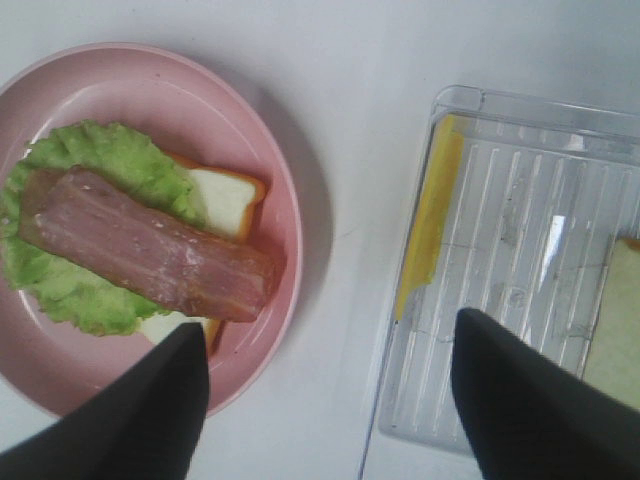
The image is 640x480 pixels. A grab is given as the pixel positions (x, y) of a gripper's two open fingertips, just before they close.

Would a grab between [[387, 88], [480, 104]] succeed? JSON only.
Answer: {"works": false, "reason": "off_balance"}

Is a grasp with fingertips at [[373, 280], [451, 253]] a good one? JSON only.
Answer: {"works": true}

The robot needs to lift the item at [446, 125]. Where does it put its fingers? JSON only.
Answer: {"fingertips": [[359, 235], [466, 265]]}

